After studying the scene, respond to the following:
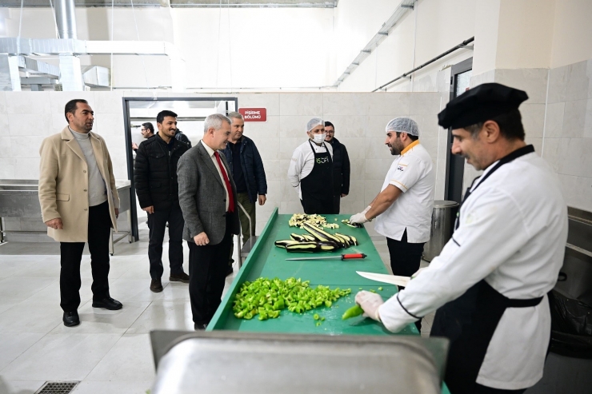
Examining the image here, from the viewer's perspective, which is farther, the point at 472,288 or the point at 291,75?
the point at 291,75

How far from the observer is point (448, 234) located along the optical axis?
4309mm

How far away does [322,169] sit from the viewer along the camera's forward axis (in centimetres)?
420

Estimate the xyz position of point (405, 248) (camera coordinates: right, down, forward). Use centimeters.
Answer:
(76, 35, 263)

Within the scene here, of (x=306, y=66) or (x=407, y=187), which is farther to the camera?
(x=306, y=66)

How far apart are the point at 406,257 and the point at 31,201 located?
460 centimetres

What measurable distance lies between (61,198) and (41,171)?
244 mm

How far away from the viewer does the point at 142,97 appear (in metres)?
5.19

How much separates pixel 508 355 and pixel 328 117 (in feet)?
14.4

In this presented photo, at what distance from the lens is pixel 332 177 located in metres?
4.34

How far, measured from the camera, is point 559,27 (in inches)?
116

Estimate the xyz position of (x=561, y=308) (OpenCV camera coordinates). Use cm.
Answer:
(153, 64, 219)

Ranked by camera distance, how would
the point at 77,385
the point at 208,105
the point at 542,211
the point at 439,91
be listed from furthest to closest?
1. the point at 208,105
2. the point at 439,91
3. the point at 77,385
4. the point at 542,211

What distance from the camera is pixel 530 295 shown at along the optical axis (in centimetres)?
118

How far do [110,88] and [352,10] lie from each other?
19.9ft

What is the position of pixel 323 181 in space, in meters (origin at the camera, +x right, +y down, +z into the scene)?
(0.31, -0.18, 4.23)

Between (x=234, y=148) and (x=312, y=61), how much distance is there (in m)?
6.71

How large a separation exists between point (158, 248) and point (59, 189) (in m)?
1.13

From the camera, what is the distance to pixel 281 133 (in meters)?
5.34

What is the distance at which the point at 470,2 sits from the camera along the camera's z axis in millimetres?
3643

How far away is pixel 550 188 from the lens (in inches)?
44.7

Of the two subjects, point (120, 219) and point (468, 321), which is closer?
point (468, 321)

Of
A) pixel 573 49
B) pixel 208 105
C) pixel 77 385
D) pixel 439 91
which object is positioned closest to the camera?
pixel 77 385
